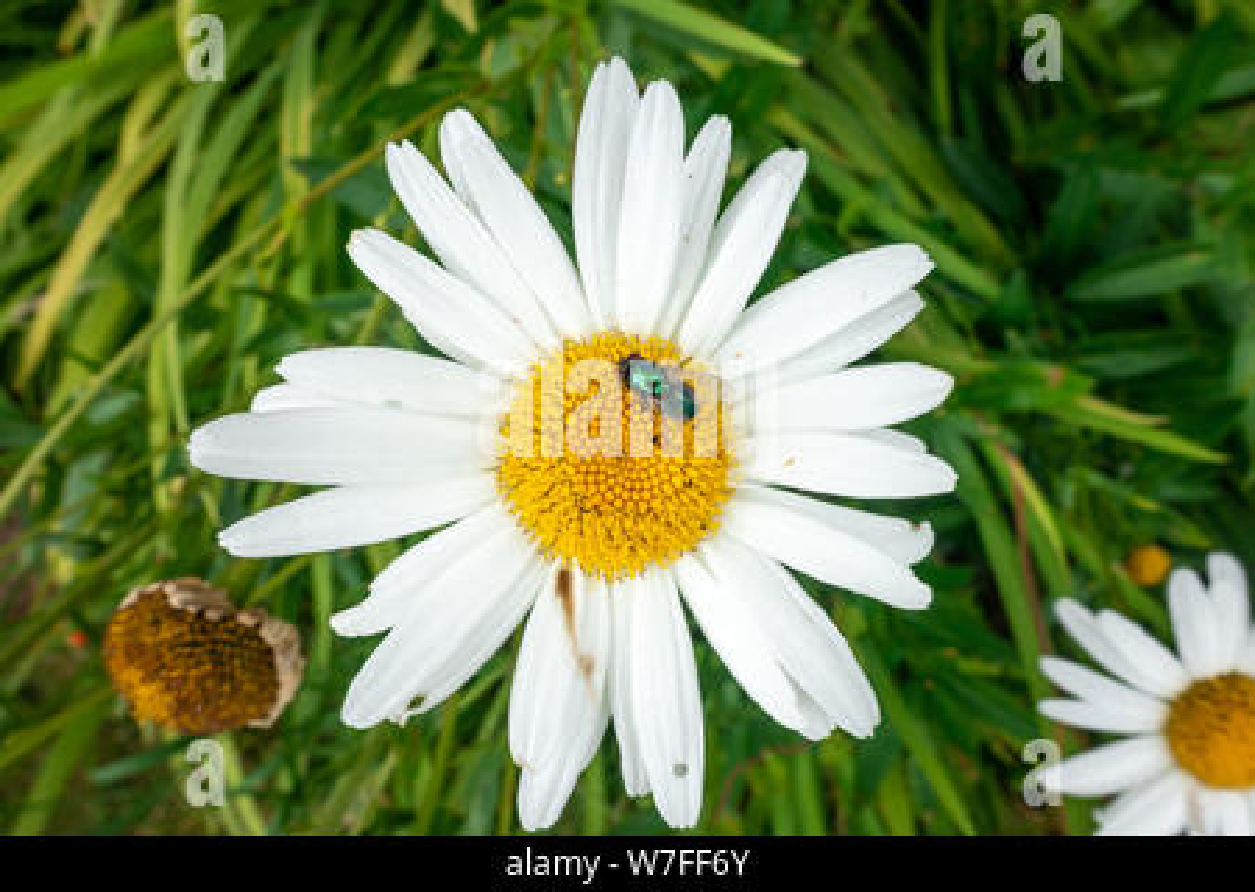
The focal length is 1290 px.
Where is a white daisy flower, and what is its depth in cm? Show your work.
Position in the image: (564, 444)
Edge pixels: (202, 427), (949, 489)
Size in the image = sqrt((949 - 202)**2 + (489 - 427)**2) = 750 px
Real size ~ 7.4 cm
Distance from the camera = focal length * real size / size in the image = 1290 * 7.4 / 750 = 12.7 cm
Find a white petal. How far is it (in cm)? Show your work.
Position in the image: (336, 447)
Edge pixels: (191, 444), (489, 455)
Size in the image = sqrt((489 - 191)**2 + (455 - 444)**2) = 298 px
Real size ~ 2.8 cm
Distance from the camera = focal length * real size / size in the image = 1290 * 2.8 / 298 = 12.1 cm
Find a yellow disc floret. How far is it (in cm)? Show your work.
Position in the image: (614, 455)
Edge pixels: (609, 578), (623, 335)
Size in the image = sqrt((623 - 609)**2 + (578 - 335)**2) = 243 px
Real size ~ 2.4 cm
Distance from the camera = focal length * real size / size in the image = 1290 * 2.4 / 243 = 12.7 cm
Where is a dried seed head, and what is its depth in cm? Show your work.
Position in the image: (202, 659)
Edge pixels: (104, 636), (299, 684)
Size in the image = sqrt((299 - 104)**2 + (684 - 636)**2) = 201 px
Real size ~ 2.2 cm
Distance from the camera = focal length * real size / size in the image = 1290 * 2.2 / 201 = 14.1 cm
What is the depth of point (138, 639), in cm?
14.3
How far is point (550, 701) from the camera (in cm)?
12.9
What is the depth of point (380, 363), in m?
0.12
